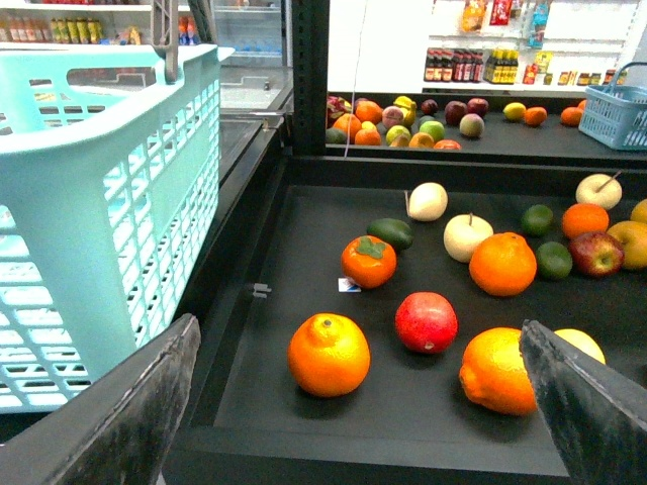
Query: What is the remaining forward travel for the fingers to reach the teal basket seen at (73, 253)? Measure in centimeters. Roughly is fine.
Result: Approximately 9 centimeters.
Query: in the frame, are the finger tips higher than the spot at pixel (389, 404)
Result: Yes.
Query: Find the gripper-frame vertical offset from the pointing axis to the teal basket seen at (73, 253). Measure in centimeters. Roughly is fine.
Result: 3 centimeters down.
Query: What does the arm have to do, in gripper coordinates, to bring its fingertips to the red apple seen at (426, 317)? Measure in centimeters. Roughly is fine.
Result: 12 centimeters to the right; 27 centimeters down; 33 centimeters forward.
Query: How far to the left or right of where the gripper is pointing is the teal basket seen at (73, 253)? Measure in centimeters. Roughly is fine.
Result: 13 centimeters to the left.
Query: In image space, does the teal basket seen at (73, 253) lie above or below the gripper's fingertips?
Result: Above.
